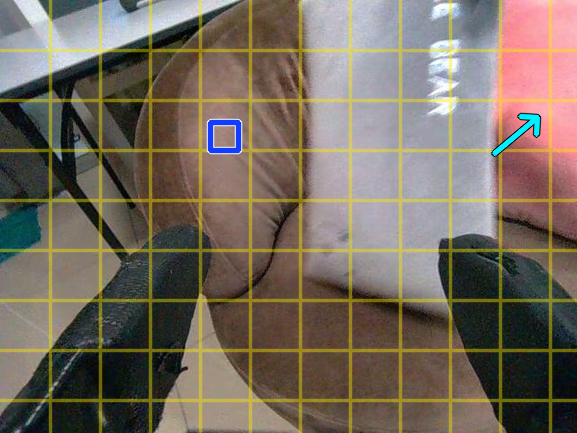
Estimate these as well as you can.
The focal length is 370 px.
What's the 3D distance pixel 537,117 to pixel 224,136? 45.2 centimetres
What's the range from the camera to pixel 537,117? 49.5 centimetres
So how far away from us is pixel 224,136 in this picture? 58.4 centimetres
